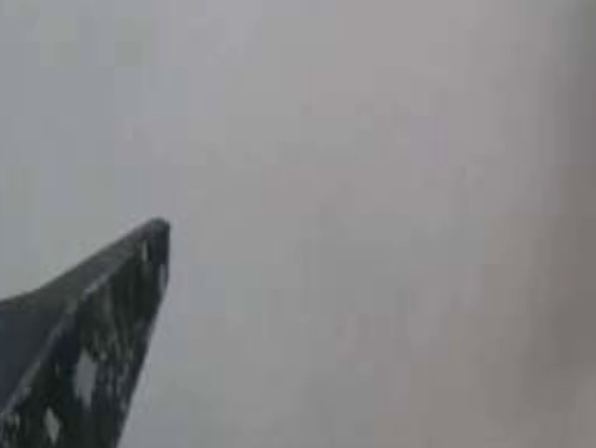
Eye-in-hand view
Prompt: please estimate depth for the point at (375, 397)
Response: 474 millimetres

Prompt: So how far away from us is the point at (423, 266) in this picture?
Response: 453 millimetres

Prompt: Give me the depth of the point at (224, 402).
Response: 504 millimetres

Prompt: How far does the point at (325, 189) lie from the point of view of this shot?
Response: 463 millimetres

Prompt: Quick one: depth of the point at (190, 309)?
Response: 501 millimetres

